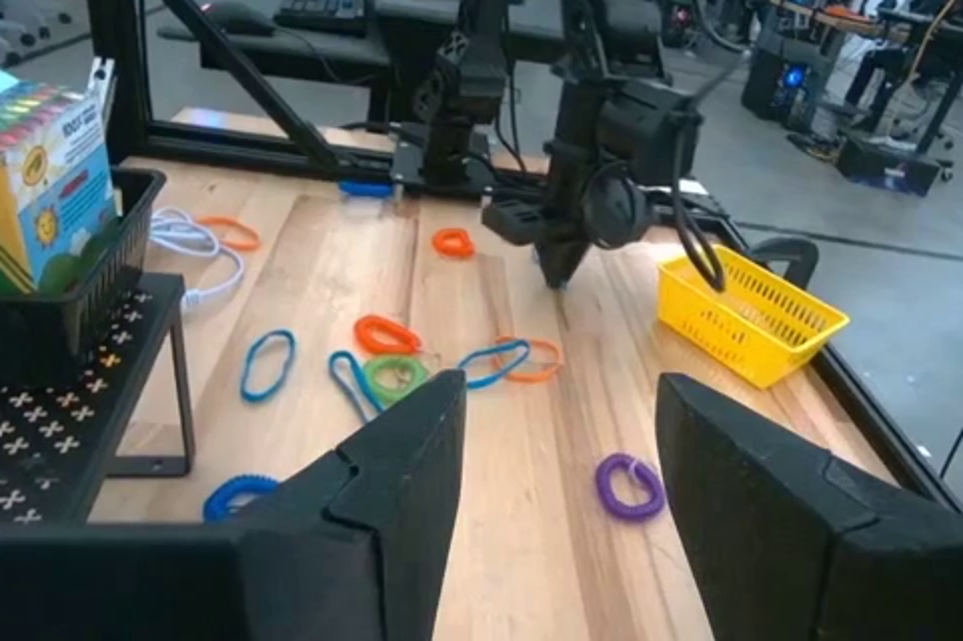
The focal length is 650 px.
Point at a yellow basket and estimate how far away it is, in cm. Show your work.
Location: (749, 337)
Edge pixels: (660, 271), (812, 356)
Size in the image = sqrt((812 - 660)**2 + (356 - 271)**2) = 174 px
True size ~ 15.0 cm
Distance = focal length * true size / size in the image = 650 * 15.0 / 174 = 56.0 cm
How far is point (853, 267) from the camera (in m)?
2.918
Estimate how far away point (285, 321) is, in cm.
53.1
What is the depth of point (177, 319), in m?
0.327
